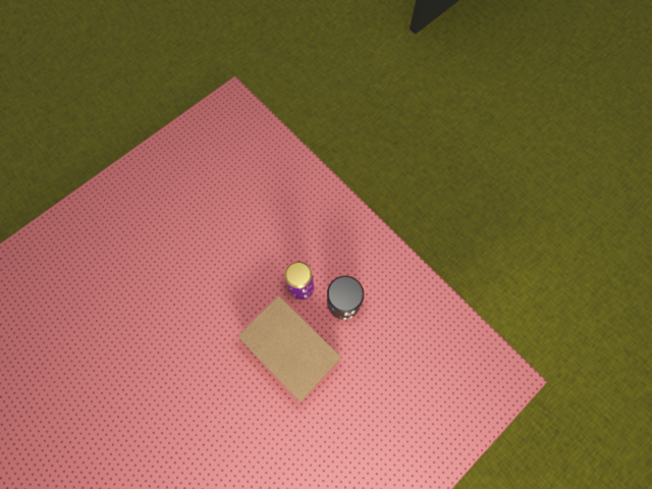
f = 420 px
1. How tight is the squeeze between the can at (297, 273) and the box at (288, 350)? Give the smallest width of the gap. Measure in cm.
2.5
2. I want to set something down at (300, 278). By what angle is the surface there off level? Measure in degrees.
1
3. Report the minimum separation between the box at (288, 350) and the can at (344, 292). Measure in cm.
5.5
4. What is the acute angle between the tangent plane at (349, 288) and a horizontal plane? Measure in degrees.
0
